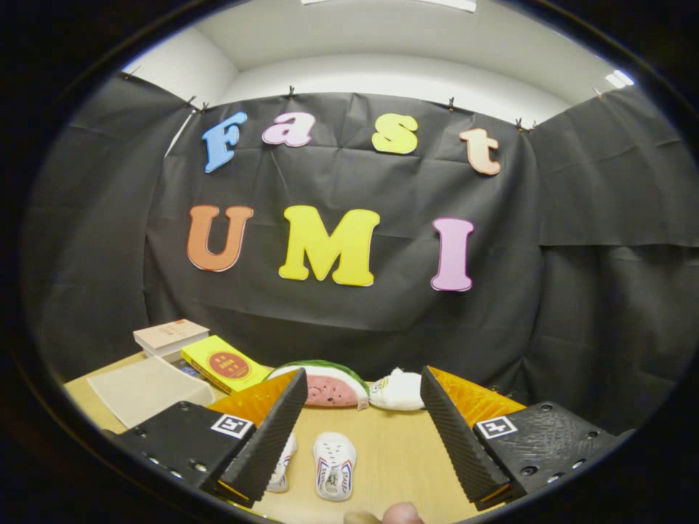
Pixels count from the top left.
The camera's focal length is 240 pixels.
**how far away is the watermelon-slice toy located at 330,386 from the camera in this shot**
52.7 cm.

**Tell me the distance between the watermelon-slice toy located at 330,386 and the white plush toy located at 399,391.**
17.9 cm.

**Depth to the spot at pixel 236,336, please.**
86.5 cm.

